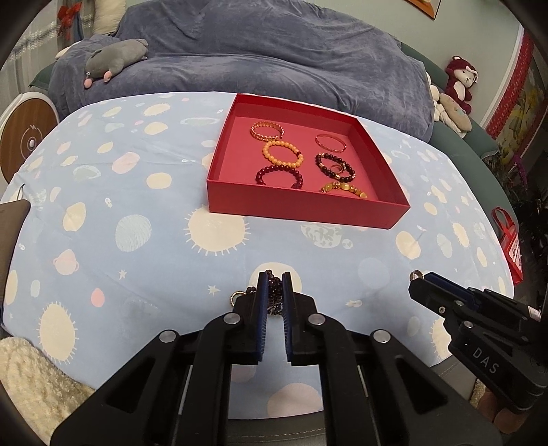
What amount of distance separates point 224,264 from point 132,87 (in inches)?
38.48

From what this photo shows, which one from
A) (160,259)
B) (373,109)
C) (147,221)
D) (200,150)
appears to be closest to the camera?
(160,259)

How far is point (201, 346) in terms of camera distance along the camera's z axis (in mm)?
60

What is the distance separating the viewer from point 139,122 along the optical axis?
12.48 inches

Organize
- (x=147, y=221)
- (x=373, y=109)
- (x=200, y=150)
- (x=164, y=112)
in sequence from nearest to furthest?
1. (x=147, y=221)
2. (x=200, y=150)
3. (x=164, y=112)
4. (x=373, y=109)

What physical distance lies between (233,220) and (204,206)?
0.124ft

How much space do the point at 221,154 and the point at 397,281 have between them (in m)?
0.27

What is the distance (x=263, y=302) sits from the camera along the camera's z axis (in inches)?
3.59

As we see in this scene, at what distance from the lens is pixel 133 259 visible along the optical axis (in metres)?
0.17

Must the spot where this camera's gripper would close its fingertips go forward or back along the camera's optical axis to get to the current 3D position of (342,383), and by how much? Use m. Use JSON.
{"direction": "back", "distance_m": 0.085}

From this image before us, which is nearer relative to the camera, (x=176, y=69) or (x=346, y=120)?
(x=346, y=120)

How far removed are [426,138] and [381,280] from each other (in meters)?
1.25

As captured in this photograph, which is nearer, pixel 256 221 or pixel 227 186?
pixel 227 186

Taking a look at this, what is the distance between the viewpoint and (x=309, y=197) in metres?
0.21

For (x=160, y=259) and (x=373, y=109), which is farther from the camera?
(x=373, y=109)

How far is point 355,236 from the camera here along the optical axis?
0.804 feet

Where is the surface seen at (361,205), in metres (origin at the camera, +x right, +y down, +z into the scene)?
(0.097, -0.020, 0.221)

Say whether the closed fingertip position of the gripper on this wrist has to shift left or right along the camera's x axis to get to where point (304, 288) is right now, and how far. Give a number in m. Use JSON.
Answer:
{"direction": "right", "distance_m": 0.029}

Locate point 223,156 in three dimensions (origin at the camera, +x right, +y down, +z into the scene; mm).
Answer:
(-69, -89, 271)

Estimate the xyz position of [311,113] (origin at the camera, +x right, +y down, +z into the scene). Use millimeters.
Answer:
(71, -210, 361)

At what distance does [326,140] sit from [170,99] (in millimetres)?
369

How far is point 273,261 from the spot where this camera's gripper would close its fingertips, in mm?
75

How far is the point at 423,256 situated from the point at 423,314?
89mm

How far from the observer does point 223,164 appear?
0.899 feet

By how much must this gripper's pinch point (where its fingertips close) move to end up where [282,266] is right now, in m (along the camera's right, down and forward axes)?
(0.009, 0.008, 0.074)

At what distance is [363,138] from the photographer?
1.119ft

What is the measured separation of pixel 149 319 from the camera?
5.75 inches
